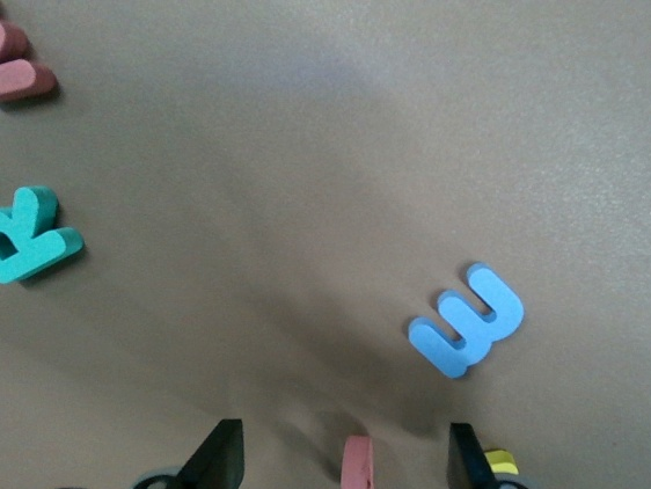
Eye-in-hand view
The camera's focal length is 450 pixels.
> With depth held fixed, what translation aligns the gripper with the small red letter @ (356, 484)?
Right by 0.4 cm / down by 0.3 cm
